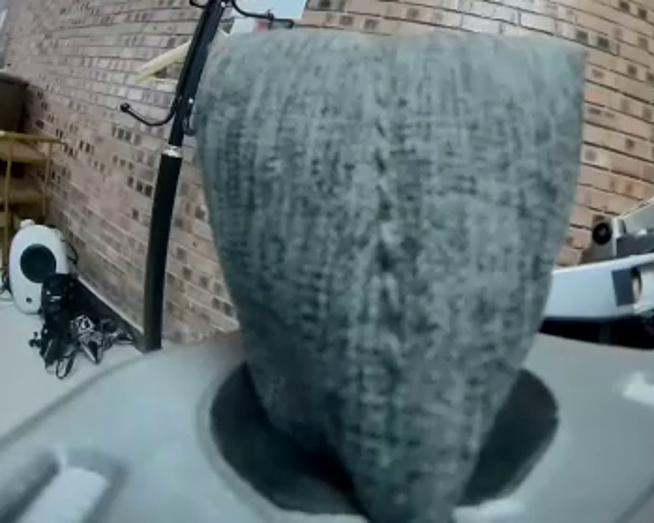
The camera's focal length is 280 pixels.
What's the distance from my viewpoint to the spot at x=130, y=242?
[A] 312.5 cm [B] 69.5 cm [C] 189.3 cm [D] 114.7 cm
[D] 114.7 cm
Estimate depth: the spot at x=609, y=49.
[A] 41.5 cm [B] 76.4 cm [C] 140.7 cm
[A] 41.5 cm
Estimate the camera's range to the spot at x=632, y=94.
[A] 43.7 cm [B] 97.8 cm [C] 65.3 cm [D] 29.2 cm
[A] 43.7 cm
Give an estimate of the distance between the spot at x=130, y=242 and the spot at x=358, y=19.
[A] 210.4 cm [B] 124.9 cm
[B] 124.9 cm
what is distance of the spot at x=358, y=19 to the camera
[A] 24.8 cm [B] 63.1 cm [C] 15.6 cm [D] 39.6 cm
[B] 63.1 cm
